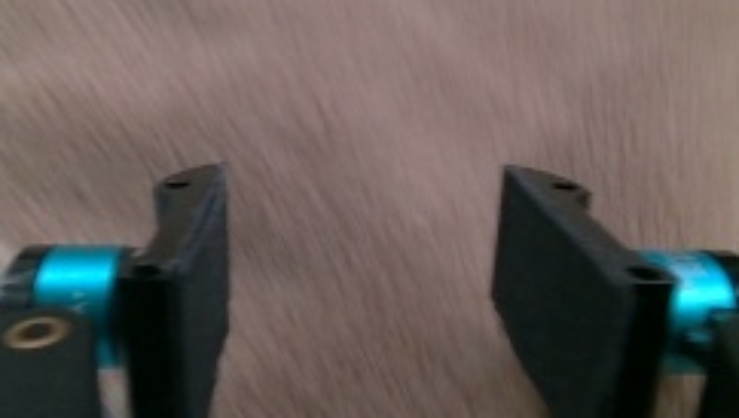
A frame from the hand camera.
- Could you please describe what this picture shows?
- The picture shows two black gripper jaws with bright blue parts beside them, held open in front of a soft, brownish surface that resembles fur or plush fabric.
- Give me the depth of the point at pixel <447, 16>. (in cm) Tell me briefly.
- Roughly 18.6 cm from the viewpoint.
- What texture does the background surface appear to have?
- It appears soft and fuzzy, with fine streaks resembling short fur.
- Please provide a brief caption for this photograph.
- Open gripper above a brownish, fur-like surface
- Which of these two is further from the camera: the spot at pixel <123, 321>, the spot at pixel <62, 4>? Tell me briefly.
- The spot at pixel <62, 4> is the more distant one.
